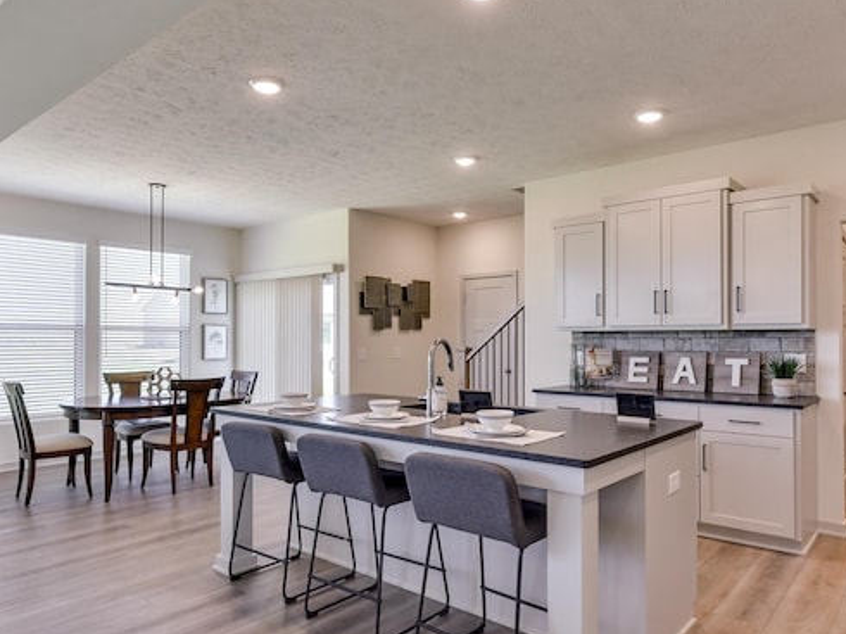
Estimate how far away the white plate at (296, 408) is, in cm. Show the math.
Edges: (271, 408), (316, 408)
True size ≈ 24.9 cm
Size in the image = 316 − 271 = 45 px
Focal length ≈ 610 px
Depth = focal length × true size / size in the image = 610 × 24.9 / 45 = 337.5 cm
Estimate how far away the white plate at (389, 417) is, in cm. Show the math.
Edges: (364, 417), (408, 416)
True size ≈ 21.2 cm
Size in the image = √((408 − 364)² + (417 − 416)²) = 44 px
Depth = focal length × true size / size in the image = 610 × 21.2 / 44 = 293.9 cm
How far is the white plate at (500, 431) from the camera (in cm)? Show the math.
Edges: (468, 429), (526, 430)
True size ≈ 23.1 cm
Size in the image = √((526 − 468)² + (430 − 429)²) = 58 px
Depth = focal length × true size / size in the image = 610 × 23.1 / 58 = 242.9 cm
